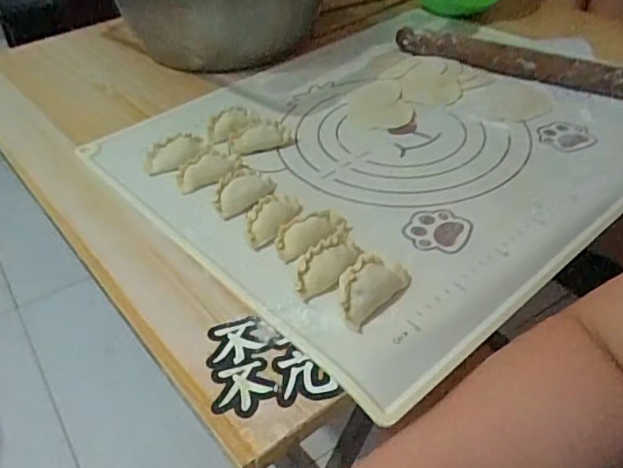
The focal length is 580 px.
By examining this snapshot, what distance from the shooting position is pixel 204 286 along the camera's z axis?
408mm

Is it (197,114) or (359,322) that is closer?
(359,322)

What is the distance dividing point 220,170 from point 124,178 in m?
0.087

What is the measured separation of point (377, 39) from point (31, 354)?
81.4 cm

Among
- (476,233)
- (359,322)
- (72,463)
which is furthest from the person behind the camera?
(72,463)

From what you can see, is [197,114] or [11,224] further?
[11,224]

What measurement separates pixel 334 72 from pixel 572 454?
1.566ft

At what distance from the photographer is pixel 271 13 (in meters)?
0.671

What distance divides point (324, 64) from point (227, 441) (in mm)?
485

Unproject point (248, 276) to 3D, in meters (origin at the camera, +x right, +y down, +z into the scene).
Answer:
(-0.044, 0.030, 0.410)

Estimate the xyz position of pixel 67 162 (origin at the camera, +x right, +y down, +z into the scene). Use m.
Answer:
(-0.221, -0.064, 0.527)

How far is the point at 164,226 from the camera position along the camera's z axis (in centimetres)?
45.7

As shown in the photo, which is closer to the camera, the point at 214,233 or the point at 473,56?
the point at 214,233

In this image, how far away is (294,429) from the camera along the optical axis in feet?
1.041

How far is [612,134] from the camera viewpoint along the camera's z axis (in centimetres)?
52.3

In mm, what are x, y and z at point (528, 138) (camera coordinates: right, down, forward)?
(198, -87, 532)

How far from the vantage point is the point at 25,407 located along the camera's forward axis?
0.994 metres

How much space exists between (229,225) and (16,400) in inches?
30.04

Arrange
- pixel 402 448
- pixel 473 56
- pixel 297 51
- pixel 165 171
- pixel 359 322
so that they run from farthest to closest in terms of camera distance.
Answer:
pixel 297 51 → pixel 473 56 → pixel 165 171 → pixel 359 322 → pixel 402 448

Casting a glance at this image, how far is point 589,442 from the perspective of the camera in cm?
31.0

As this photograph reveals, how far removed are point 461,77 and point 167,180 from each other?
13.02 inches

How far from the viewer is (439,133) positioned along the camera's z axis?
1.786ft

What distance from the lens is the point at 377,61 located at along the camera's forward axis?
66.8 centimetres
